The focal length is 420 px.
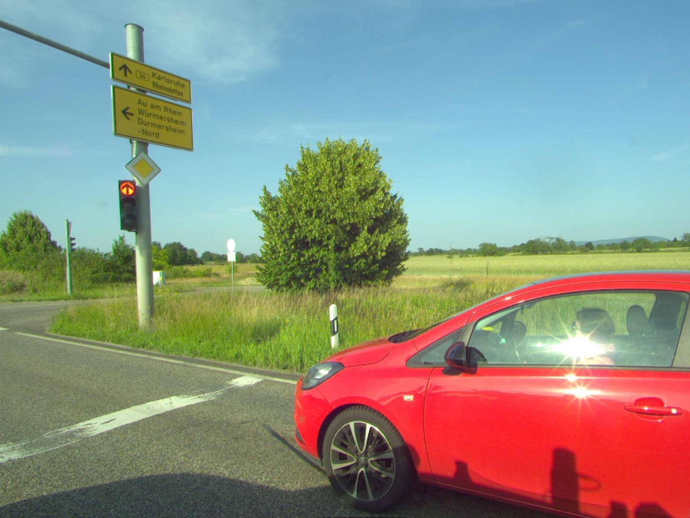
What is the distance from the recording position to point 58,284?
2663 cm

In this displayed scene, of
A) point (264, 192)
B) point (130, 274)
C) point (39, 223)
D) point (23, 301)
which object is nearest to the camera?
point (264, 192)

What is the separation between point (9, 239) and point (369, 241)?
37.7 meters

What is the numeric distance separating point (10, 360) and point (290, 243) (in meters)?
11.2

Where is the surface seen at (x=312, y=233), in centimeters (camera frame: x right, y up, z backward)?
(-135, 100, -1767)

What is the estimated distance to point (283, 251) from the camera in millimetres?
17431

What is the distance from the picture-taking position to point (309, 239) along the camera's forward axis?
58.3 feet

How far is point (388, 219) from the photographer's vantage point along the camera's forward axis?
18.9 m

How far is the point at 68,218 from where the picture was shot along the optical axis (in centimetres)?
2375

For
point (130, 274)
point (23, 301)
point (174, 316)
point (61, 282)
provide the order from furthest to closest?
point (130, 274), point (61, 282), point (23, 301), point (174, 316)

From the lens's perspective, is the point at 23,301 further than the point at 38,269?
No

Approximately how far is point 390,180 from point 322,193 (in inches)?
120

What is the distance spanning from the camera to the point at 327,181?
1716 cm

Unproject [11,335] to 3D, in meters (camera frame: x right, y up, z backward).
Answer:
(-7.85, -1.73, -10.34)

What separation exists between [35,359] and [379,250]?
12373 mm

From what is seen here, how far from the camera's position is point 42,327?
11.9 meters

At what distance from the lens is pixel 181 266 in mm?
70062

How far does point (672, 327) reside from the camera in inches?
97.5

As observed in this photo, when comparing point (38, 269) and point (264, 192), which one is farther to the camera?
point (38, 269)

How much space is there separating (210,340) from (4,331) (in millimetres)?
6296

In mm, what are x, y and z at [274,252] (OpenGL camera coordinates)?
(-2934, 255, -17996)

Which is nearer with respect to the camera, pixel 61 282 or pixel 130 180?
pixel 130 180

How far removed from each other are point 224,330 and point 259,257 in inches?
396
